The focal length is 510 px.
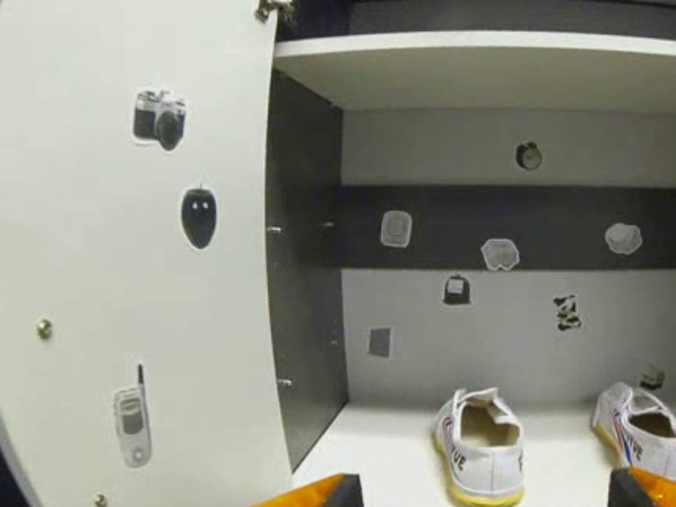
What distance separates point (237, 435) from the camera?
33.8 centimetres

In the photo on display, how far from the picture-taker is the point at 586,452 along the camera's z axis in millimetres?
459

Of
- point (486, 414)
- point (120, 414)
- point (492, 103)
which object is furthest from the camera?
point (492, 103)

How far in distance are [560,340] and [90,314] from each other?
22.38 inches

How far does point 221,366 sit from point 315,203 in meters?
0.291

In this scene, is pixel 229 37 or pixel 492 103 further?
pixel 492 103

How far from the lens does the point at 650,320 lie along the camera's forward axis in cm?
56.4

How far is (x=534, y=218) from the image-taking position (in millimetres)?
596

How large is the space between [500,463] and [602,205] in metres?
0.391

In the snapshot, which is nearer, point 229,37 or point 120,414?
point 120,414

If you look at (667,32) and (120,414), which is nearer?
(120,414)

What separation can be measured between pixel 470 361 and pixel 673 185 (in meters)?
0.383

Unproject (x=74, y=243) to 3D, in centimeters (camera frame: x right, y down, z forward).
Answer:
(-12.0, -0.4, 20.5)

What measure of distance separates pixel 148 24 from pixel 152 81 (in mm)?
35

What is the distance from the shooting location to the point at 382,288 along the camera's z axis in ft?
2.175

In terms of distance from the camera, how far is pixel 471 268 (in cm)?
62.6

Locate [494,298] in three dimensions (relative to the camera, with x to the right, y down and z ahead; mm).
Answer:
(198, 67, 622)

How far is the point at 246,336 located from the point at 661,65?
42.4cm

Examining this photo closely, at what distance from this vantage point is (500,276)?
617 millimetres

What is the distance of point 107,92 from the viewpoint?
8.47 inches

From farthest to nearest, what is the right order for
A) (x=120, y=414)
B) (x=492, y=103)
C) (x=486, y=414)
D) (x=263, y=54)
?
(x=492, y=103), (x=486, y=414), (x=263, y=54), (x=120, y=414)

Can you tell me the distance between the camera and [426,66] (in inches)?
16.77

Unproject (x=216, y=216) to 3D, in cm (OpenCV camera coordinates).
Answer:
(-8.1, -2.7, 32.6)
